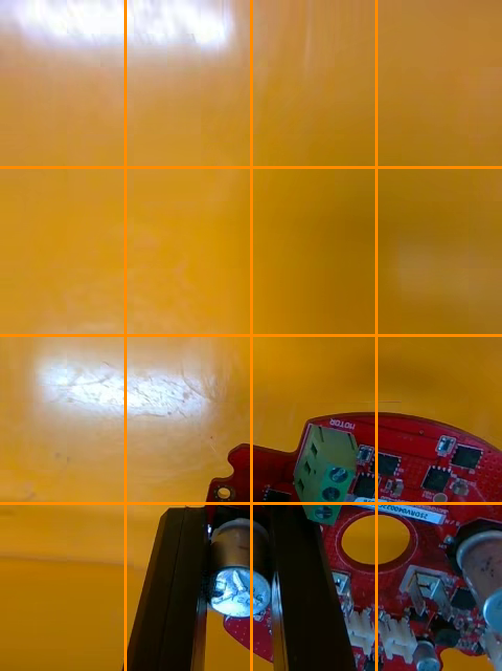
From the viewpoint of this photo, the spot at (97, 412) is one hundred sixty-nine millimetres away.
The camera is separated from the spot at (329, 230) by one hundred thirty-three millimetres.
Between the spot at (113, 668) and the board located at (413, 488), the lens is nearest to the board located at (413, 488).
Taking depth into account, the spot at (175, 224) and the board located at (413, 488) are one hundred three millimetres apart.
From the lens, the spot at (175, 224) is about one hundred thirty-three millimetres away.
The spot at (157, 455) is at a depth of one hundred seventy-nine millimetres.
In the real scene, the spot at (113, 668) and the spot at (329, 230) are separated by two hundred thirteen millimetres, point to point.
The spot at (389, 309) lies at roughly one hundred forty-five millimetres from the camera.
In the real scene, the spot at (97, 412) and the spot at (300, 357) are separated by eighty-six millimetres, point to point.
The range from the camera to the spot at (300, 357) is one hundred fifty-five millimetres.
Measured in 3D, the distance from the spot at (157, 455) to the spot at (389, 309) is one hundred fourteen millimetres.
